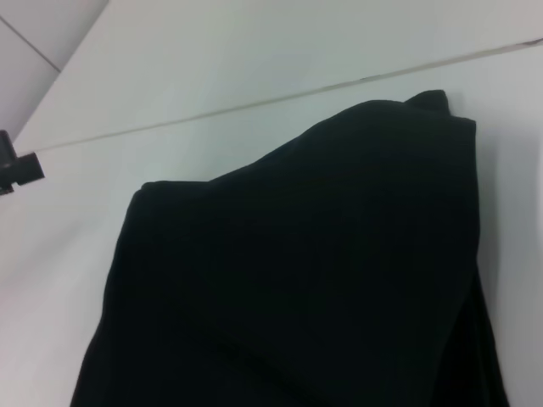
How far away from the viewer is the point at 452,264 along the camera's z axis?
24.6cm

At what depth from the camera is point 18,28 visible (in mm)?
789

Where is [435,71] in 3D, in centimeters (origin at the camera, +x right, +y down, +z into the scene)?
(10.4, -8.7, 33.8)

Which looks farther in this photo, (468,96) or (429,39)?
(429,39)

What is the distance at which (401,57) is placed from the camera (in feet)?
1.20

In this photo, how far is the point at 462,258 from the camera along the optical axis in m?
0.24

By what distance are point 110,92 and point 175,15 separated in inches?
5.21

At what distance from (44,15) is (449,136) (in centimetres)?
75.6

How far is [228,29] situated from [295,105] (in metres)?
0.20

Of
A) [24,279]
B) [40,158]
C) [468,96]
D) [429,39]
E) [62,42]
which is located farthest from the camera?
[62,42]

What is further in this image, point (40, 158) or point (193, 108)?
point (40, 158)

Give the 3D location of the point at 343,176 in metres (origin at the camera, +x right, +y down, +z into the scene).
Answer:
(0.038, -0.016, 0.293)

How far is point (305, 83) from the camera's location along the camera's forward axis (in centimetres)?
41.6

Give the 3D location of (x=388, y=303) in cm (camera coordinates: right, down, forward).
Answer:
(5.3, 4.7, 24.7)

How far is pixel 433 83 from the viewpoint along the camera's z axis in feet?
1.09

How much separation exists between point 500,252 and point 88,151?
47.4 cm

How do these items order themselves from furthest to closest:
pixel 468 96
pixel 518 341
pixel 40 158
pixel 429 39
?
pixel 40 158, pixel 429 39, pixel 468 96, pixel 518 341

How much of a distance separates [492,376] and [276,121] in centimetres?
25.3

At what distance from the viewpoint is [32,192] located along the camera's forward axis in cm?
61.0

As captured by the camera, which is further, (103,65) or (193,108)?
(103,65)

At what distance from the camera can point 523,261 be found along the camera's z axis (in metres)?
0.24

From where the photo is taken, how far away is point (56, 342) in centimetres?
40.4

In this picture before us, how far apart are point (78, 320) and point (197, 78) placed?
0.27 metres
